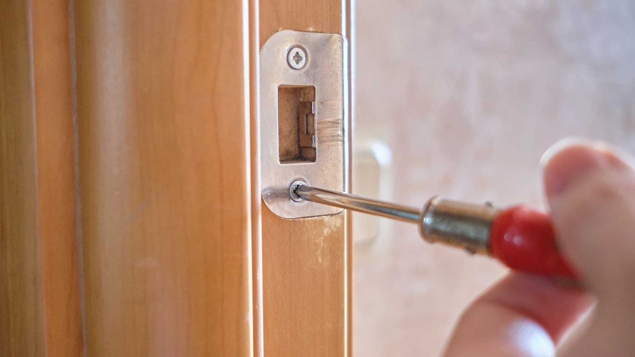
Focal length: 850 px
Depth reading at the red screwdriver handle?

about 20.4 centimeters

